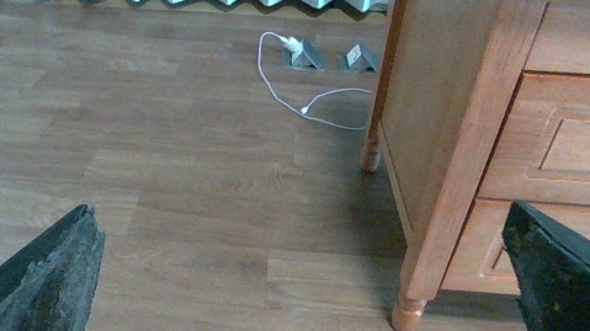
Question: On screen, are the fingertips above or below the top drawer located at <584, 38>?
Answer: Below

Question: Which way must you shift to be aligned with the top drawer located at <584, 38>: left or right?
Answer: Right

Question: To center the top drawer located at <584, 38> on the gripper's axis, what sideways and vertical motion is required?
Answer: Right by 0.274 metres; down by 0.075 metres

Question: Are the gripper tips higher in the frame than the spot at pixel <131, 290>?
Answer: Yes

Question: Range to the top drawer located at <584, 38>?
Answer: Approx. 0.412 metres

